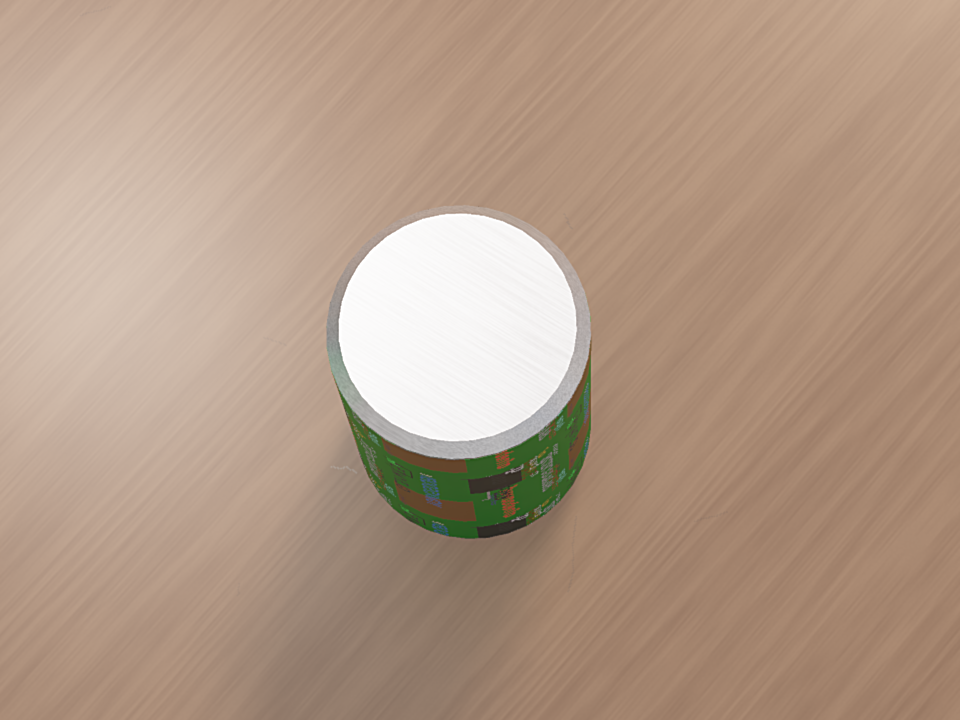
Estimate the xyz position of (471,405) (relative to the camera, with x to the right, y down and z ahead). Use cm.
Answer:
(-0.2, 1.3, 72.6)

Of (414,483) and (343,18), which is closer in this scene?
(414,483)

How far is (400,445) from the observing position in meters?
0.73

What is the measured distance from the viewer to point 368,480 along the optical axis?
834 millimetres

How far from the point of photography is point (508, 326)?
732 millimetres

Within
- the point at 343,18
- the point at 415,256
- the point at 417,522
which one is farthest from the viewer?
the point at 343,18

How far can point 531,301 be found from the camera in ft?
2.41

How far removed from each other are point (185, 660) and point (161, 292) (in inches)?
4.76

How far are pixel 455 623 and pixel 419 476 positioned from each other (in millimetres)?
83

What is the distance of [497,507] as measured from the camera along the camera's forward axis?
2.581ft

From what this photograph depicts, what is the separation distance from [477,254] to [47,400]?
0.18m

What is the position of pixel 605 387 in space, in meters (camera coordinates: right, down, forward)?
(0.040, 0.009, 0.840)

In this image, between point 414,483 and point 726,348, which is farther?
point 726,348

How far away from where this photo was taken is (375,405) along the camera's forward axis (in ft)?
2.38

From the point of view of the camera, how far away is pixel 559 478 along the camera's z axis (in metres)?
0.80

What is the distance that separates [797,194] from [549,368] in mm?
163

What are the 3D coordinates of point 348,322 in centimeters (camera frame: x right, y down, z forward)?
(-3.7, -1.0, 73.4)

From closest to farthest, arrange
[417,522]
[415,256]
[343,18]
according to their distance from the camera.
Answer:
1. [415,256]
2. [417,522]
3. [343,18]

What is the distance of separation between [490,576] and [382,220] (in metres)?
0.12

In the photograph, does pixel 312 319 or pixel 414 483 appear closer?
pixel 414 483

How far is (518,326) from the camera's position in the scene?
0.73m

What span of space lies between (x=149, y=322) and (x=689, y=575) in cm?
19.2

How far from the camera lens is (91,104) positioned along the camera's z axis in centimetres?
87.4
